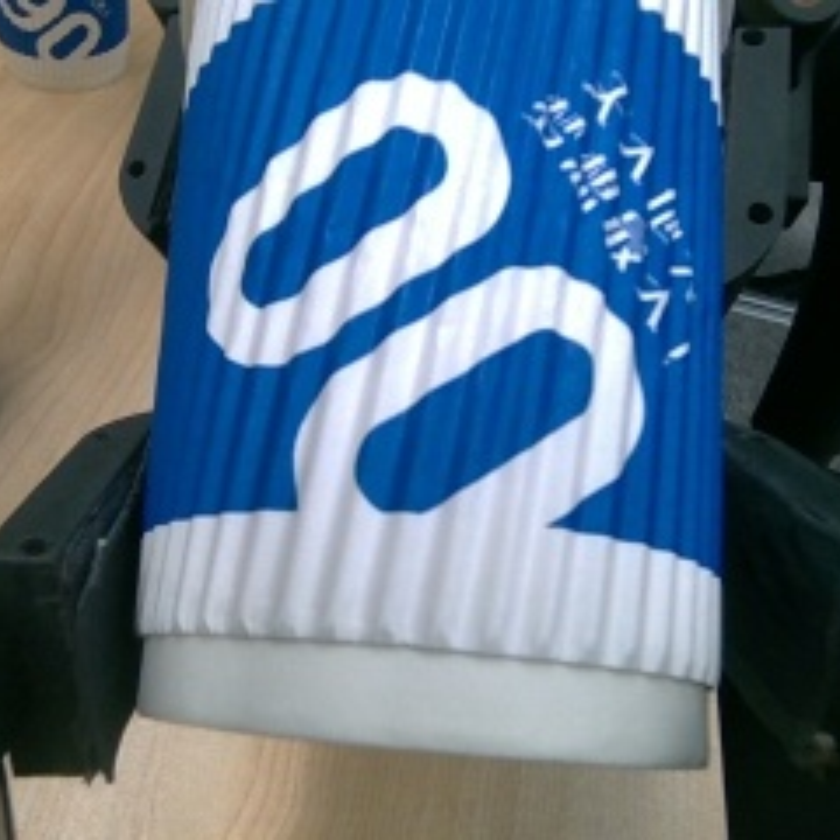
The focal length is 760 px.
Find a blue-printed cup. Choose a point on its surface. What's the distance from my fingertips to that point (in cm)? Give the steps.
Where the fingertips would meet: pixel (409, 462), depth ≈ 11.2 cm
Blue-printed cup: pixel (428, 586), depth ≈ 5.8 cm
Forward = object depth − fingertip depth = 5.8 − 11.2 = -5.4 cm
Right of the fingertips ≈ -0.4 cm
Down from the fingertips ≈ 0.6 cm
Distance = √(forward² + right² + down²) = √((-5.4)² + (-0.4)² + 0.6²) = 5.4 cm
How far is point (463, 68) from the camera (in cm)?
6.4
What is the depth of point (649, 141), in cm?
6.6
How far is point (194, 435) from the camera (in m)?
0.066
